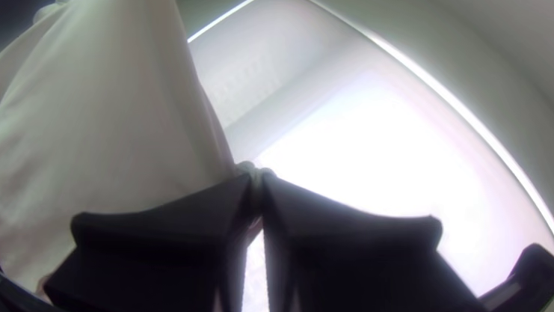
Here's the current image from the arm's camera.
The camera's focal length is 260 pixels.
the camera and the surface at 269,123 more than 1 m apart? No
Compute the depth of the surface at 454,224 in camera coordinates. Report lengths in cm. The camera sees the surface at 454,224 at a depth of 62.8 cm.
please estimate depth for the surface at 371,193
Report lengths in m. The z-distance from the camera to the surface at 371,193 is 0.718 m.
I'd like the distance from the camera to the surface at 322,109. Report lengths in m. The camera is separated from the surface at 322,109 by 0.832 m.
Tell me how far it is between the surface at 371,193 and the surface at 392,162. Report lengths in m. Taking depth into account, the surface at 371,193 and the surface at 392,162 are 0.116 m apart.
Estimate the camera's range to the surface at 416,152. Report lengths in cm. The surface at 416,152 sits 72.2 cm from the camera.
